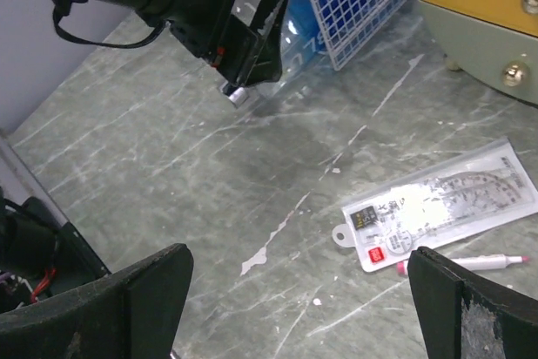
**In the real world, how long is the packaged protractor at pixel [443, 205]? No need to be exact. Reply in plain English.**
I'd say 176 mm.

